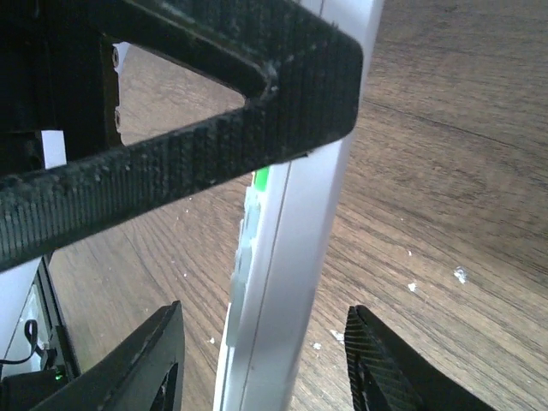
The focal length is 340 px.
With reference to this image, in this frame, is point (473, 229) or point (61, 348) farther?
point (61, 348)

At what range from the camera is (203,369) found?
0.868 ft

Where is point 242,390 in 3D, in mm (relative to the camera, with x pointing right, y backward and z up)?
(-6, -70, -39)

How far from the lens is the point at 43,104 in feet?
0.32

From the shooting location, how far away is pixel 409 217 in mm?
178

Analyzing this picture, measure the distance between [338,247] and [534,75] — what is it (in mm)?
128

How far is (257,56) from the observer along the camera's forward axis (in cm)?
4.8

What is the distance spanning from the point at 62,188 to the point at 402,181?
0.17 meters

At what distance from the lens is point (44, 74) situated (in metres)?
0.10

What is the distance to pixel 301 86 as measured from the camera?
1.98 inches

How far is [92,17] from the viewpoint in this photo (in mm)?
96

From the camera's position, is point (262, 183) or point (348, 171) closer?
point (262, 183)

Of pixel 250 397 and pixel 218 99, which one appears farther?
pixel 218 99

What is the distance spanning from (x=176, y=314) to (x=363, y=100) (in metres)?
0.18

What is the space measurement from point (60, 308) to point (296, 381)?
46.7 cm

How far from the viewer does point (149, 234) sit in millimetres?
369

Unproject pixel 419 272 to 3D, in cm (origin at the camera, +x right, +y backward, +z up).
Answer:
(7.5, -16.9, -3.4)
